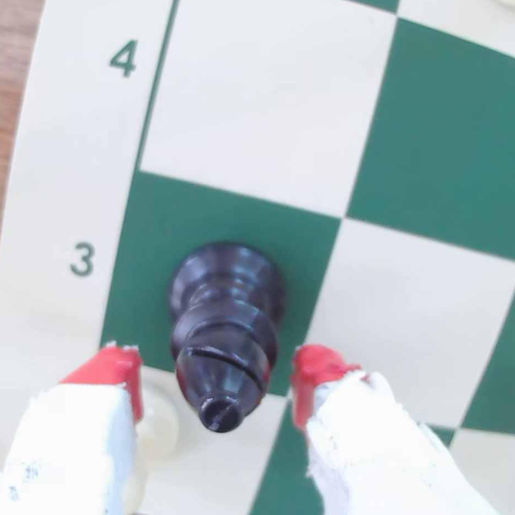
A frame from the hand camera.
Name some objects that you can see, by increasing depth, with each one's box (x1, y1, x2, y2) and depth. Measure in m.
black chess pawn: [169, 242, 285, 433], 0.109 m
white chess pawn: [123, 381, 179, 515], 0.128 m

